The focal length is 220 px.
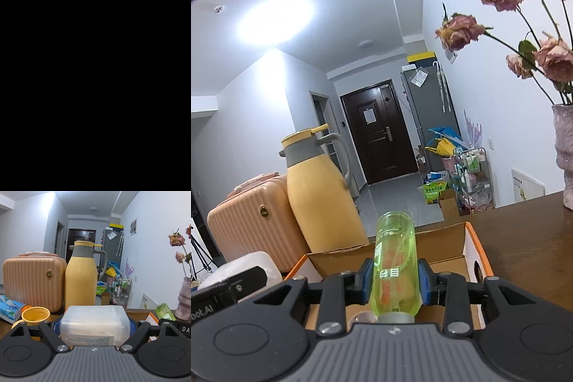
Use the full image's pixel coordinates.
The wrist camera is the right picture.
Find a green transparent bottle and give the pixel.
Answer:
(395, 265)

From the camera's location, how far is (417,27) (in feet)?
8.815

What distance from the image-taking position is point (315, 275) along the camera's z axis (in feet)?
1.384

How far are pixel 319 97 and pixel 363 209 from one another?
214.9 centimetres

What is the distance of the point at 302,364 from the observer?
0.121 ft

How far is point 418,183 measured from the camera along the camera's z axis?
3970 mm

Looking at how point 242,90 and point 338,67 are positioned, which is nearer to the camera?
point 242,90

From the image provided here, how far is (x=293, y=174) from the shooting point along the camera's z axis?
44.1 cm

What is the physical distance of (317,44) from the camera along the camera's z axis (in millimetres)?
2726

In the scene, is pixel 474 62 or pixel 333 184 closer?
pixel 333 184

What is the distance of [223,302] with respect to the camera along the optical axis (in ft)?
0.304

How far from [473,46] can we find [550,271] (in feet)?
5.087

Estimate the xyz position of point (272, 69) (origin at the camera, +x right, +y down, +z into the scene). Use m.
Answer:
(-1.492, -1.679, 2.370)

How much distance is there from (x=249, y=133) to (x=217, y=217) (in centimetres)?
277.0

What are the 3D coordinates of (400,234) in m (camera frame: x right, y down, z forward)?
(0.012, 0.028, 0.141)

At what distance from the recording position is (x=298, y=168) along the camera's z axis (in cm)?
43.7

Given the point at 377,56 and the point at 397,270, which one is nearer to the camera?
the point at 397,270

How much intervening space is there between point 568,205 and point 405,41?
144.99 inches
